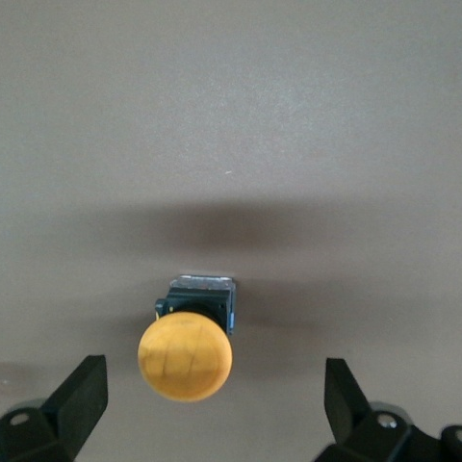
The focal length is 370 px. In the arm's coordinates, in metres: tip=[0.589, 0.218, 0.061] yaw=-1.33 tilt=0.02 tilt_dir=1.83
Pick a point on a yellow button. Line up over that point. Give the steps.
Yellow button: pixel (185, 353)
Spot straight below the gripper: (219, 368)
Gap right in the picture ~ -0.014 m
Gap up in the picture ~ 0.012 m
Picture right, in the arm's axes = (cos(yaw), sin(yaw)) = (cos(-1.33), sin(-1.33)) = (0.238, -0.971)
Picture up, in the arm's axes = (-sin(yaw), cos(yaw)) = (0.971, 0.238)
Move = gap right * picture right + gap up * picture up = -0.014 * (0.238, -0.971) + 0.012 * (0.971, 0.238) = (0.008, 0.016) m
Target = tip + move = (0.589, 0.218) + (0.008, 0.016) = (0.597, 0.234) m
Distance to move = sqrt(0.008**2 + 0.016**2) = 0.018 m
Lined up before moving (within 0.02 m)? 0.018 < 0.02, so yes
